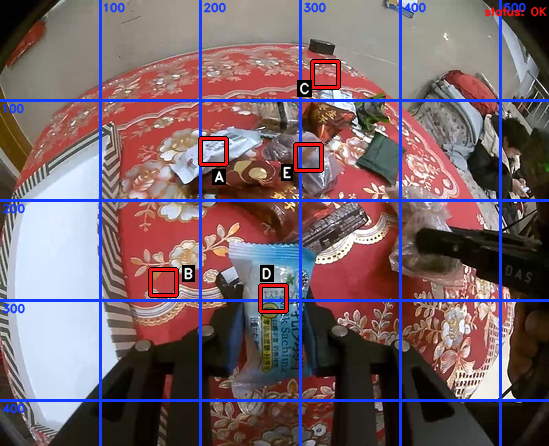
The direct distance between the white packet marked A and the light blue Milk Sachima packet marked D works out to 13.1 centimetres.
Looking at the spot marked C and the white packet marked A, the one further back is the spot marked C.
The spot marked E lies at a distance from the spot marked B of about 15.6 centimetres.
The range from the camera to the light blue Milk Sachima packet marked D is 9.8 centimetres.
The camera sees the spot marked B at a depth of 14.7 centimetres.
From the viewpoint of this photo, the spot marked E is 16.8 centimetres away.
